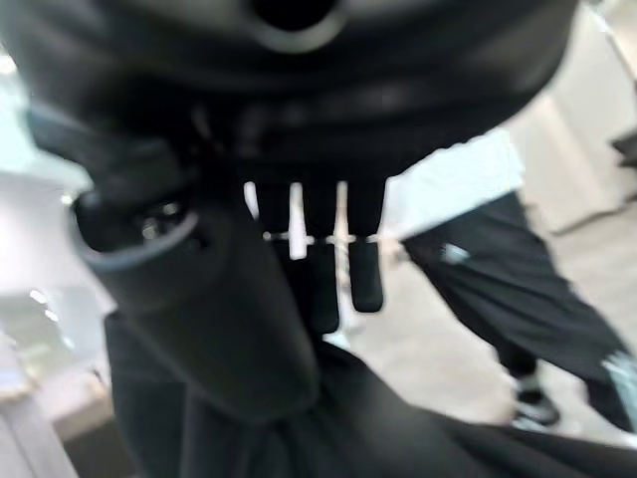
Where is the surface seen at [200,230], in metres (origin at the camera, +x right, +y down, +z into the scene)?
(-0.024, -0.004, 0.062)

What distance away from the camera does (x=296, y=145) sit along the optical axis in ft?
0.201

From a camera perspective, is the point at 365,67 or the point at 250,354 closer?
the point at 365,67

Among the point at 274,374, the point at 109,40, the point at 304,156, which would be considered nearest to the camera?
the point at 109,40

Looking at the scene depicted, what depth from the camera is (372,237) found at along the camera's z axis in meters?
0.129

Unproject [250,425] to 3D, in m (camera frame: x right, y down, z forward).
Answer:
(-0.022, 0.057, 0.097)

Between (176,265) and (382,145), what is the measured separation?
0.160ft

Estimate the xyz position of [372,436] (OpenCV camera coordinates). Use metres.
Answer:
(0.019, 0.066, 0.105)

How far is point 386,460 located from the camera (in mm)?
101

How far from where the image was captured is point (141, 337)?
71 mm

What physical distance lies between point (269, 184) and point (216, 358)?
64mm

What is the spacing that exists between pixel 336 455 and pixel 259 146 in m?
0.099

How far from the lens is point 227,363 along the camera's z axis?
7.6cm

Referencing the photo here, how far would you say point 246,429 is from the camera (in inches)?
3.95

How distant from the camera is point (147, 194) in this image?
0.059 metres

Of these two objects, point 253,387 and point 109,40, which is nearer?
point 109,40

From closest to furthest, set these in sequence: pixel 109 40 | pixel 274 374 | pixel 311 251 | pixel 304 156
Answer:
pixel 109 40
pixel 304 156
pixel 274 374
pixel 311 251

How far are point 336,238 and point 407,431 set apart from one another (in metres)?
0.077

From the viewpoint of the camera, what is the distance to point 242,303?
0.230 ft

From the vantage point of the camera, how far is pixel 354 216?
0.123 m

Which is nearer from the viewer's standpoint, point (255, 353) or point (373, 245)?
point (255, 353)

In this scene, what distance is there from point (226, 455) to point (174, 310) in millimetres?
66

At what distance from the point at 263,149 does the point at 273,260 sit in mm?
28
